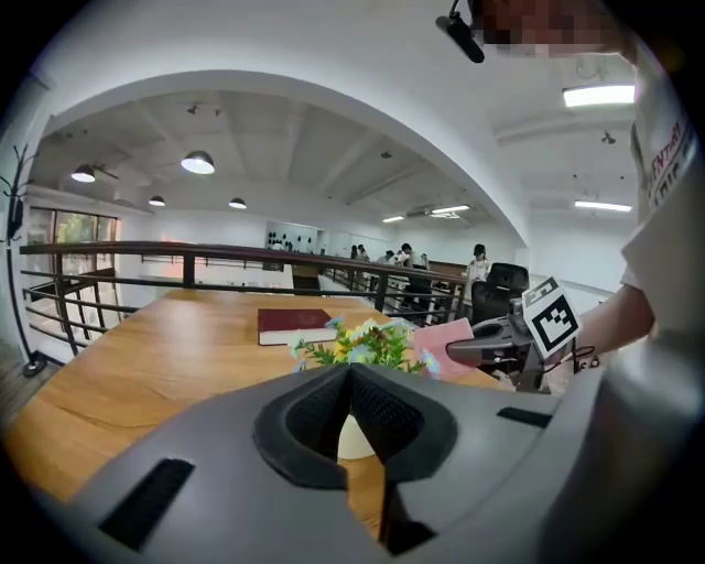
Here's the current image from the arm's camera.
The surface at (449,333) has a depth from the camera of 0.25m.
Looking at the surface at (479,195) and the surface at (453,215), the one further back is the surface at (453,215).
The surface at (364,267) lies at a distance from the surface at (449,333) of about 0.87m.
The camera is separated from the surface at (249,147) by 3.11m.
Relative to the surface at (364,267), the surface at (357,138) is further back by 1.76m.
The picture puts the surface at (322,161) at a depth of 3.92m.
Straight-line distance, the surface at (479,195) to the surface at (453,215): 3.02m.
